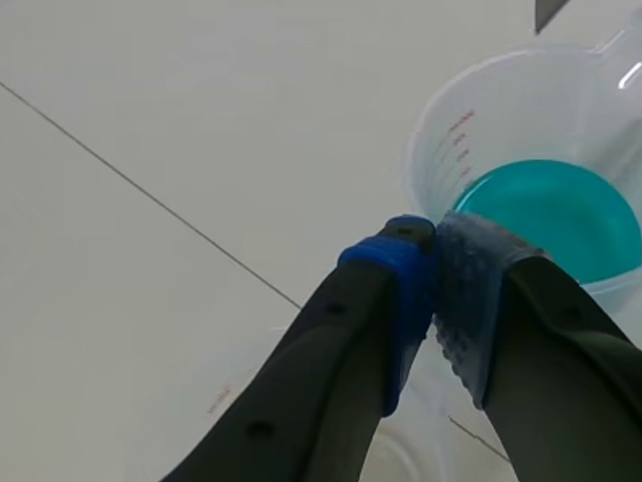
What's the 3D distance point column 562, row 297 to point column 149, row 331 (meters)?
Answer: 0.250 meters.
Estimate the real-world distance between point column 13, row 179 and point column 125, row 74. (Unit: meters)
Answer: 0.088 meters.
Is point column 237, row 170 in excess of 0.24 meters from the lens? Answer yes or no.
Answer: Yes.
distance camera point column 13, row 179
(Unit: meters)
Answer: 0.375 meters.
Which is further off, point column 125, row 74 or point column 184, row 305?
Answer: Point column 125, row 74.
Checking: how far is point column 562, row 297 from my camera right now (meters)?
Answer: 0.093 meters.
